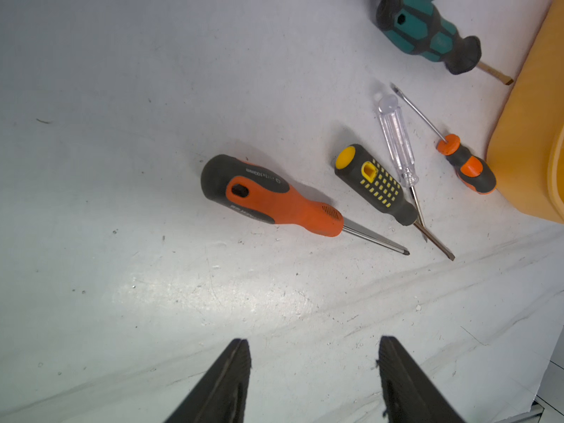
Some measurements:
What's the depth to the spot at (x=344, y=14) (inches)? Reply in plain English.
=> Roughly 6.3 inches.
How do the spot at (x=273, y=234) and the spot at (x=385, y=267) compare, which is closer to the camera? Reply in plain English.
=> It looks like the spot at (x=273, y=234) is nearer.
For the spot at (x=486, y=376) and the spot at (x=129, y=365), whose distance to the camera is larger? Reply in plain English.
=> The spot at (x=486, y=376), it's more distant.
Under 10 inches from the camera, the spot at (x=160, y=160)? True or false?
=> true
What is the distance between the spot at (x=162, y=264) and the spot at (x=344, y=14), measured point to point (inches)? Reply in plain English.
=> Close to 7.8 inches.
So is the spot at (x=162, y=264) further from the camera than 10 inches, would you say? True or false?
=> false
